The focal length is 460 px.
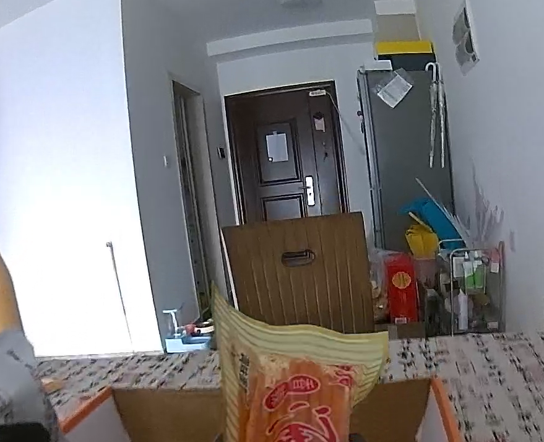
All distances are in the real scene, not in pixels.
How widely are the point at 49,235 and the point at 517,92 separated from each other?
9.448 ft

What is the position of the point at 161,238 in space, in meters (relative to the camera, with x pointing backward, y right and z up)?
(-3.172, -0.771, -0.101)

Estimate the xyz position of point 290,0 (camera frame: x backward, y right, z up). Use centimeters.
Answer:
(-372.8, 13.8, 196.7)

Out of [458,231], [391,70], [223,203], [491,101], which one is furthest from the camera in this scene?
[223,203]

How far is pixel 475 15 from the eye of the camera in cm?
189.1

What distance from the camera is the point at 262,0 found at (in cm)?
369.2

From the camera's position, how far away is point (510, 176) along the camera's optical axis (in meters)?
1.758

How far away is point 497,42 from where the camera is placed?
5.487 ft

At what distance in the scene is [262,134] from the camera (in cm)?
496.2

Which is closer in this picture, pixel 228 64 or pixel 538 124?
pixel 538 124

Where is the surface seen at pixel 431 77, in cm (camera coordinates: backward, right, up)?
(-292.4, 105.1, 102.6)

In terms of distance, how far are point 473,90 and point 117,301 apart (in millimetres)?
2497

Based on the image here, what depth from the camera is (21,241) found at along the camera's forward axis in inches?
118.06

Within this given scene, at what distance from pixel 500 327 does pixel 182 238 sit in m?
2.438

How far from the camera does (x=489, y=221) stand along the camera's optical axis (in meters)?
2.123

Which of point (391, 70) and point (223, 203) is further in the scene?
point (223, 203)

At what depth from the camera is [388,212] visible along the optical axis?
3055 mm

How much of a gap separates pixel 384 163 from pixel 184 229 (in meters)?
1.607

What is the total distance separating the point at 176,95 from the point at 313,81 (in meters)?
1.581

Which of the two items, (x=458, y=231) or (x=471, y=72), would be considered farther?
(x=458, y=231)

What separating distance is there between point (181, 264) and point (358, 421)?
316.7cm

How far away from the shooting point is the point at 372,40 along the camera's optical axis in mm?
4467

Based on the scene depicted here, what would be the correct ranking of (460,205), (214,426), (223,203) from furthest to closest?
(223,203), (460,205), (214,426)
